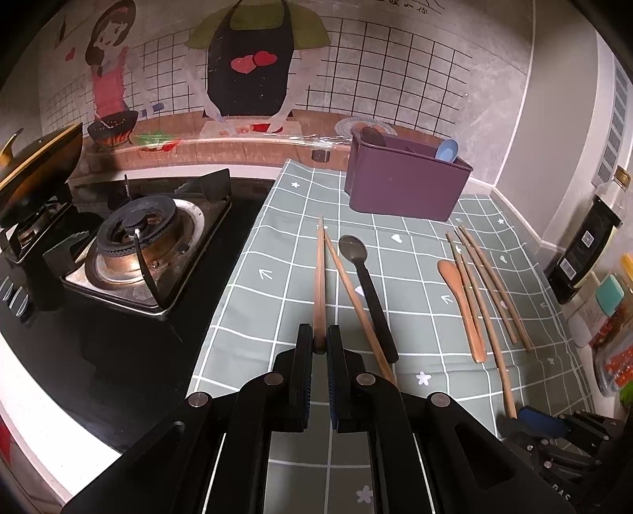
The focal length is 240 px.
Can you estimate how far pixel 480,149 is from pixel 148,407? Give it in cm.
63.1 centimeters
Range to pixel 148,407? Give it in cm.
12.7 centimeters
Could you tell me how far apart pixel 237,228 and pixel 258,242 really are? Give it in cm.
4.5 centimeters
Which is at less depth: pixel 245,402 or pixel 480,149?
pixel 245,402
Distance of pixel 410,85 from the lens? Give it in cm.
31.8 centimeters
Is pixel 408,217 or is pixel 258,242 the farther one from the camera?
pixel 408,217
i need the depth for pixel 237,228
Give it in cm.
28.7 centimeters
